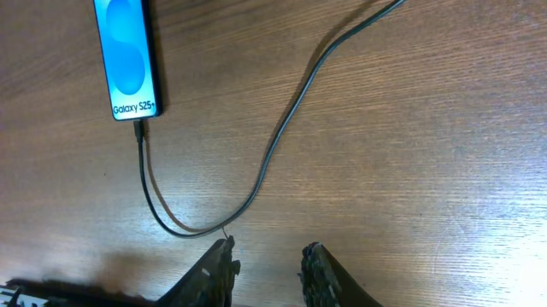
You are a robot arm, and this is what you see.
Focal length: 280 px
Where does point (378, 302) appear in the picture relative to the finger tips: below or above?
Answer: below
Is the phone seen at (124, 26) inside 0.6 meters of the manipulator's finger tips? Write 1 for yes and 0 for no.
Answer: 1
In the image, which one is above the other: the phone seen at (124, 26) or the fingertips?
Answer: the phone seen at (124, 26)
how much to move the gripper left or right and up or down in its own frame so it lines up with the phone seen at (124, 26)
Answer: left: 0.161 meters, up: 0.073 meters
